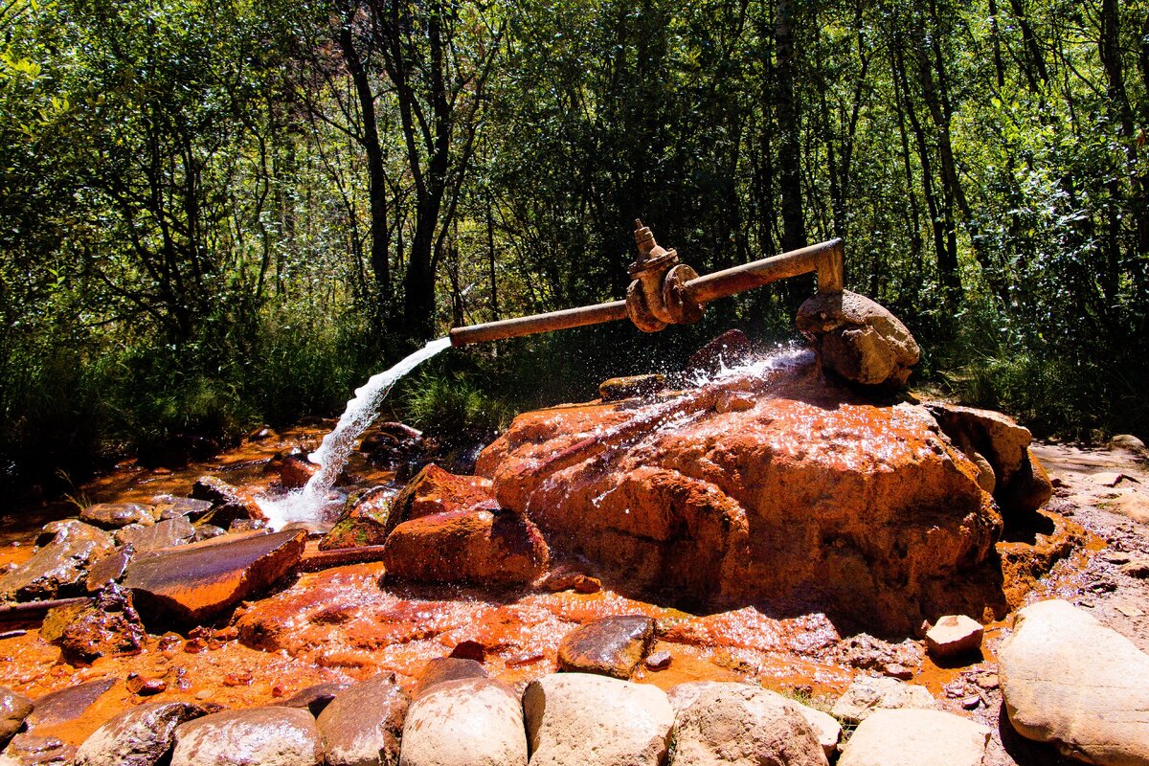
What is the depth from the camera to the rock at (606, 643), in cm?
284.0
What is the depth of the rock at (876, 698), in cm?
243.2
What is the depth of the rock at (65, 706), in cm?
291.0
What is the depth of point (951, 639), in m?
2.686
